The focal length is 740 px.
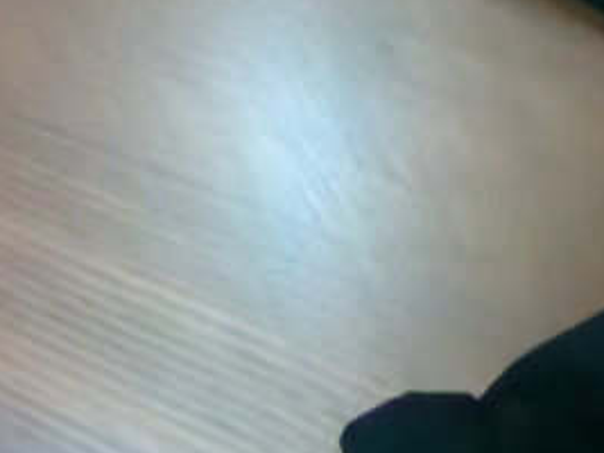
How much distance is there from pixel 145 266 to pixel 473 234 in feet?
0.21

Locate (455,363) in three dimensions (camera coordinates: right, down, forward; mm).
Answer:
(27, 24, 125)

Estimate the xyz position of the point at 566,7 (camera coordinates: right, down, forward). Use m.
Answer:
(0.048, -0.040, 0.128)

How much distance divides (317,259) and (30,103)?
7.1cm

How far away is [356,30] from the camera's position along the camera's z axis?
0.14 meters

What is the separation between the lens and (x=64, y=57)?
161mm

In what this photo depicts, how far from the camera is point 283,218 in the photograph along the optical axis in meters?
0.14

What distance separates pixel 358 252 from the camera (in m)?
0.13

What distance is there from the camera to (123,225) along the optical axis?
0.498ft

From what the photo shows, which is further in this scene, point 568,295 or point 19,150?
point 19,150

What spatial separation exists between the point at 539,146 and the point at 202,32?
70 mm

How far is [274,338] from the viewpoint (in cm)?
13.7

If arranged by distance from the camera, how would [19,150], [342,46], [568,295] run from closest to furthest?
[568,295] → [342,46] → [19,150]

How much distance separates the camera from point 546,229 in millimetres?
121

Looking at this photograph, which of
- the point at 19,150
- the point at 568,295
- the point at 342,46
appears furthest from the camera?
the point at 19,150

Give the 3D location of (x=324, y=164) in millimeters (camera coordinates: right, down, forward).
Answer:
(5, -11, 138)

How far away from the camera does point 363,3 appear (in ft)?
0.45

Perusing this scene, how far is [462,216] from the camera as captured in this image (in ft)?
0.42

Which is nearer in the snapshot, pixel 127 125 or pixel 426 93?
pixel 426 93

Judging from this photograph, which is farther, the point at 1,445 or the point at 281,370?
the point at 1,445

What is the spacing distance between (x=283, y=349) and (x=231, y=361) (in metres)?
0.01

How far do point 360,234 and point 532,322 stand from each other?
35 mm

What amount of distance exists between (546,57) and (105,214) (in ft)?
0.30
